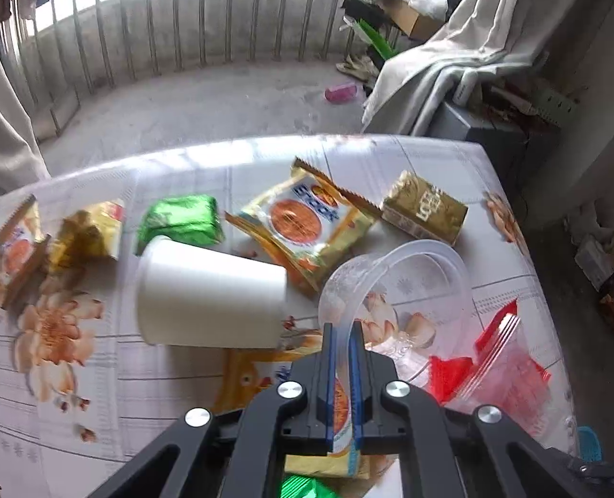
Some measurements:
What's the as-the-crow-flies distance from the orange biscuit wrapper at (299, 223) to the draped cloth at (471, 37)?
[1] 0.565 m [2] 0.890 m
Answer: [2] 0.890 m
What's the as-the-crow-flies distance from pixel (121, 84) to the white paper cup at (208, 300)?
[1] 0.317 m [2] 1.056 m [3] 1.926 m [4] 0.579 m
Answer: [3] 1.926 m
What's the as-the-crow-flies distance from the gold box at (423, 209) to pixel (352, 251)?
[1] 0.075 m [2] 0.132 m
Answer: [1] 0.075 m
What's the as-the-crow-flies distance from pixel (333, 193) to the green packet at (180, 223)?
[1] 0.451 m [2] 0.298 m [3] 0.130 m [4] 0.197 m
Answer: [3] 0.130 m
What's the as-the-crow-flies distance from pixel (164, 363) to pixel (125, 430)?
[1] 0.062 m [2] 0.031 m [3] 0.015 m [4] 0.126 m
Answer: [1] 0.062 m
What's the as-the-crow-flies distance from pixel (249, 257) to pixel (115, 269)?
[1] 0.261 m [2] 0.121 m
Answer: [2] 0.121 m
